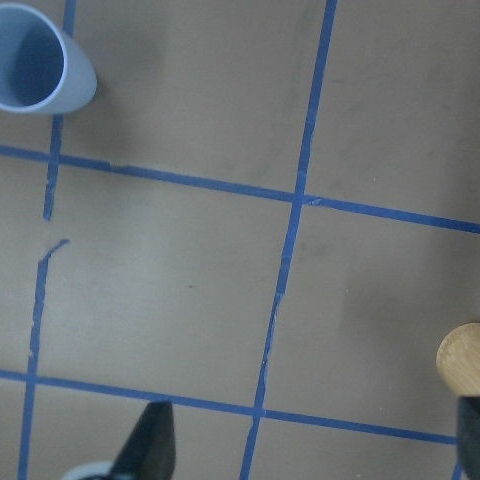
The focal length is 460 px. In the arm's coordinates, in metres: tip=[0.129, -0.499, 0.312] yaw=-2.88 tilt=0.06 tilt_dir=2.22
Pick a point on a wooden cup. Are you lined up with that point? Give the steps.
Wooden cup: pixel (479, 362)
Spot straight below the gripper: (283, 250)
Error right in the image ≈ 0.171 m
Error up in the image ≈ -0.092 m
Image right, in the arm's axes = (cos(yaw), sin(yaw)) = (cos(-2.88), sin(-2.88)) = (-0.966, -0.259)
Image up, in the arm's axes = (-sin(yaw), cos(yaw)) = (0.259, -0.966)
Move = error right * image right + error up * image up = 0.171 * (-0.966, -0.259) + (-0.092) * (0.259, -0.966) = (-0.189, 0.045) m
New position = tip + move = (0.129, -0.499) + (-0.189, 0.045) = (-0.060, -0.454) m
Distance to move = sqrt((-0.189)^2 + 0.045^2) = 0.194 m
Lined up (within 0.02 m)? 0.194 >= 0.02, so no
